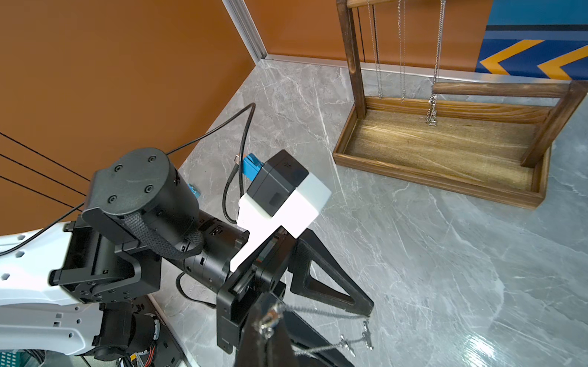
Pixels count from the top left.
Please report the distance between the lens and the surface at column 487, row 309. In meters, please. 0.370 meters from the camera.
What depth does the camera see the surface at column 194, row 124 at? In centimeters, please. That's 76.4 centimeters.
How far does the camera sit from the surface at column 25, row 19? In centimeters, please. 41.2 centimeters, roughly.
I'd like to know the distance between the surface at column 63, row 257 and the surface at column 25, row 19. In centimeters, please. About 51.4 centimeters, straight-line.
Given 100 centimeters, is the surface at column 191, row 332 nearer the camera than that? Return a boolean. true
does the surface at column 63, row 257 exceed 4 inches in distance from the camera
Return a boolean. true
